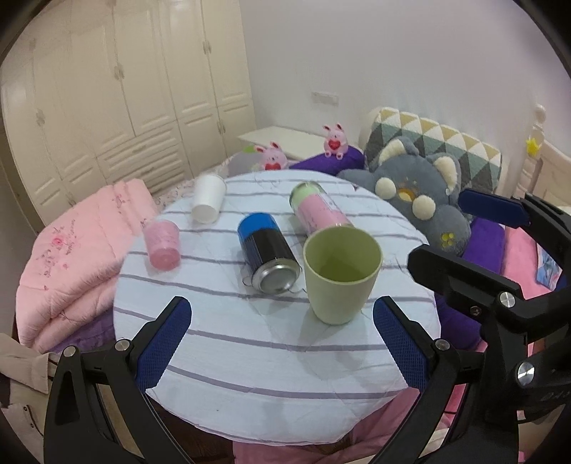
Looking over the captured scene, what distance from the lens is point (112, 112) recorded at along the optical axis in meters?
1.16

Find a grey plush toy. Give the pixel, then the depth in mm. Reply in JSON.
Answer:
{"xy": [417, 199], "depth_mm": 695}

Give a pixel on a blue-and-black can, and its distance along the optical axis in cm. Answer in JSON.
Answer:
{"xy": [268, 253], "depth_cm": 26.6}

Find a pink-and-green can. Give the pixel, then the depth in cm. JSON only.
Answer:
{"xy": [317, 211], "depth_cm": 31.8}

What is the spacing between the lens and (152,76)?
121.1cm

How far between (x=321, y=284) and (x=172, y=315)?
0.13 metres

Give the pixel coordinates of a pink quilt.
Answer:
(71,257)

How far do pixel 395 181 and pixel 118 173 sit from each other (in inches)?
77.57

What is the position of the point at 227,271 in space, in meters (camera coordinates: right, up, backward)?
(-0.080, -0.055, -0.325)

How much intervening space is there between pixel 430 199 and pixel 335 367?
2.374 ft

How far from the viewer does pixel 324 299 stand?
0.20 meters

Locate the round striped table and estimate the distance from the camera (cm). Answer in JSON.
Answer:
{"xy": [221, 342], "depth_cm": 23.7}

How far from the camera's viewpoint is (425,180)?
0.68 metres

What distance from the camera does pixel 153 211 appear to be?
3.178 feet

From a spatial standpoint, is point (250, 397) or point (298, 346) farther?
point (298, 346)

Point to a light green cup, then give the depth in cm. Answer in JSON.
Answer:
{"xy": [339, 275], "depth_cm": 26.4}

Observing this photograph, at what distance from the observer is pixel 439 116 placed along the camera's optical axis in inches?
29.18

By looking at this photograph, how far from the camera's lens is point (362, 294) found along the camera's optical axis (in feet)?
0.63

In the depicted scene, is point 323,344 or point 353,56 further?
point 353,56

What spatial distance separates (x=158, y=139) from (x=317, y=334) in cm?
194.0

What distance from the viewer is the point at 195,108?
5.280 ft

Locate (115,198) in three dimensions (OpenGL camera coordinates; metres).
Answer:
(-0.944, 0.207, -0.987)

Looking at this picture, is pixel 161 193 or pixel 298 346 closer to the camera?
pixel 298 346
